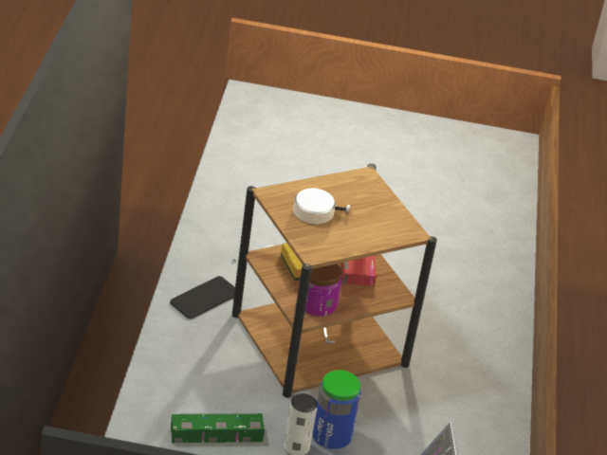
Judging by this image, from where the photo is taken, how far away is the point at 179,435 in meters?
3.04

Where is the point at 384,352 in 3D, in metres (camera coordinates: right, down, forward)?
(0.180, 0.276, 3.329)

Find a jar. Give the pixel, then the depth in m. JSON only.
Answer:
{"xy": [337, 409], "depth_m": 3.014}

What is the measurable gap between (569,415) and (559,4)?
8.020ft

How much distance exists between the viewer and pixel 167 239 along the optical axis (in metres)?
4.68

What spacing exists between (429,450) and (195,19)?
3.15 meters

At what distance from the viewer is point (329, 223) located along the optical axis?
3.10 metres

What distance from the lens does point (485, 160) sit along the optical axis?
3991 mm

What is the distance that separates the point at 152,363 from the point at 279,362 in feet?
0.90

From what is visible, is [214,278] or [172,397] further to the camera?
[214,278]

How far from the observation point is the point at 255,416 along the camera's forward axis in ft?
10.12

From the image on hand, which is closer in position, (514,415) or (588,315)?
(514,415)

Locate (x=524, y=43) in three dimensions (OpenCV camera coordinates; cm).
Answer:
(87.2, -72.6, 591.6)

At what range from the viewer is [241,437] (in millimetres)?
3065

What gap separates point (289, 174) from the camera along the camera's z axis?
3834 mm

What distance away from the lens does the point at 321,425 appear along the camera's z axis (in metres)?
3.06

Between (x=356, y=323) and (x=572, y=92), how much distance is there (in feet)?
8.35
